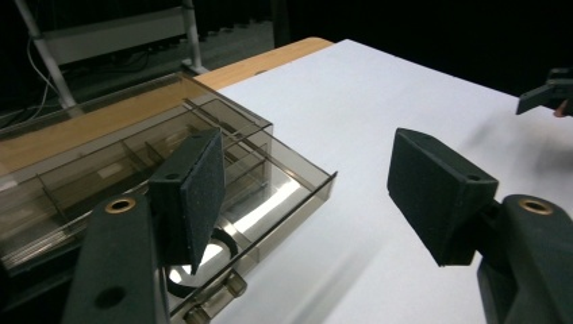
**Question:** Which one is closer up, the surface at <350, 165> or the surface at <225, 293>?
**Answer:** the surface at <225, 293>

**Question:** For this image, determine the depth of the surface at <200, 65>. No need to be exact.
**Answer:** approximately 1.93 m

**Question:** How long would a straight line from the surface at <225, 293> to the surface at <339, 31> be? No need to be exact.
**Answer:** approximately 1.25 m

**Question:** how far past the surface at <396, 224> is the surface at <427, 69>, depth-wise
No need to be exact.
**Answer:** approximately 0.29 m

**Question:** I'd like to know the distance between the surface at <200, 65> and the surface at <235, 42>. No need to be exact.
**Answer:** approximately 0.65 m

